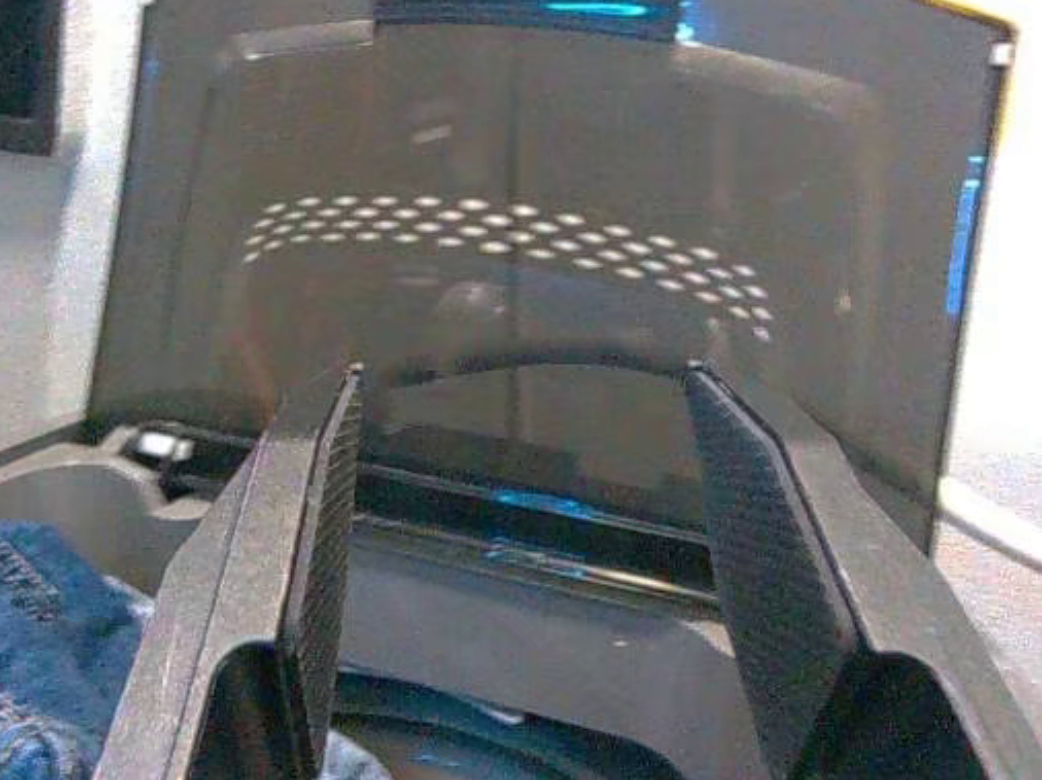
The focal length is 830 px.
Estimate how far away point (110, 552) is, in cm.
41.1
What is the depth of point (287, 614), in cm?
7.0
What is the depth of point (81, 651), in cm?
28.8
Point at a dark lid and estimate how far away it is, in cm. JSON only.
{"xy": [441, 143], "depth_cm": 41.3}
